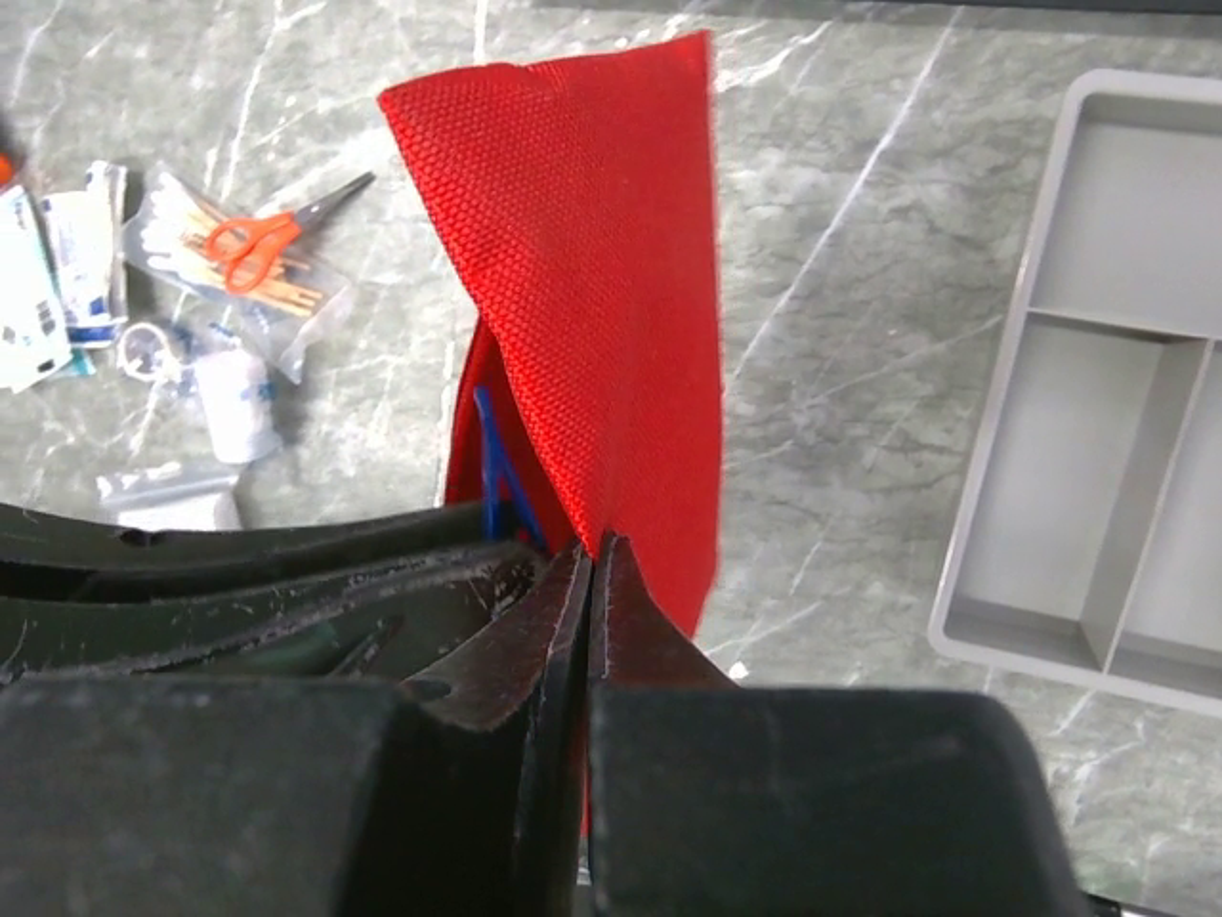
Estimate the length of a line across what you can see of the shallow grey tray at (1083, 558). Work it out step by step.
True size ≈ 23.7 cm
Edges: (1075, 83), (1075, 682)
Size in pixels = 682 − 83 = 599 px
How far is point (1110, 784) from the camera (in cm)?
35.0
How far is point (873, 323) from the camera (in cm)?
33.7
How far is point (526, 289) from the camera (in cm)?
11.4
